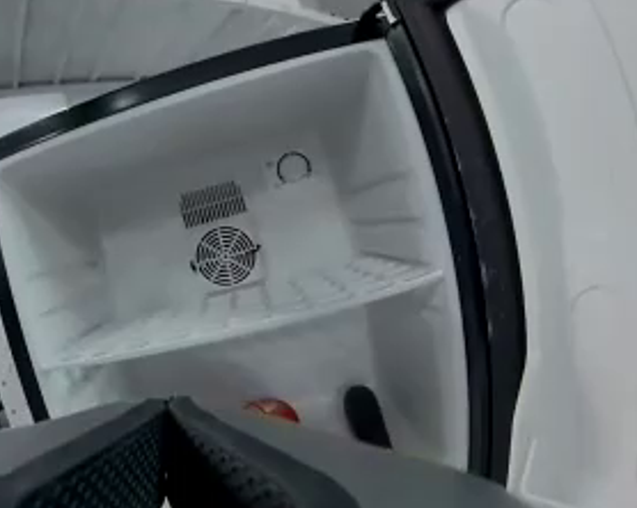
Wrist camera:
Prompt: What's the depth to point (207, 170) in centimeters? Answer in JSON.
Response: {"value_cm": 44.7}

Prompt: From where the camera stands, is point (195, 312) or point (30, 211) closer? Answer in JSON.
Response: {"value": "point (30, 211)"}

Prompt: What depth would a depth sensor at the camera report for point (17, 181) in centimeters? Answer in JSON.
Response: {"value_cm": 23.3}

